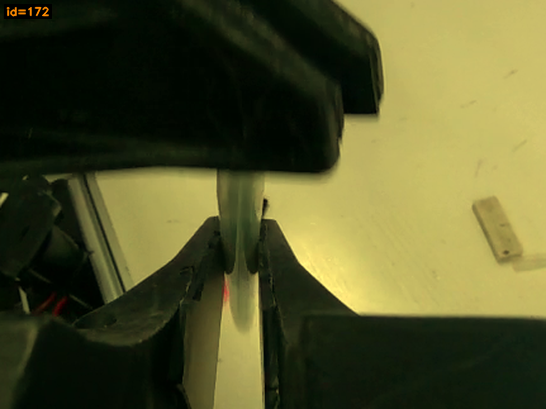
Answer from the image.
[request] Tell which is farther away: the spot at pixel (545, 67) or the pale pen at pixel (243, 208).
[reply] the spot at pixel (545, 67)
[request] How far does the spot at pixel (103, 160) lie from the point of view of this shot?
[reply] approx. 83 mm
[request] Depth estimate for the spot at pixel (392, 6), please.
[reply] approx. 573 mm
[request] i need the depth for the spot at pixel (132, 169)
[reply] approx. 84 mm
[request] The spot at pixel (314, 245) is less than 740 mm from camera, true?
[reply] yes
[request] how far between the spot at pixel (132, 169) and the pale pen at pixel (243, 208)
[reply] approx. 43 mm
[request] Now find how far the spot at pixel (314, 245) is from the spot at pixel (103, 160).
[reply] approx. 380 mm
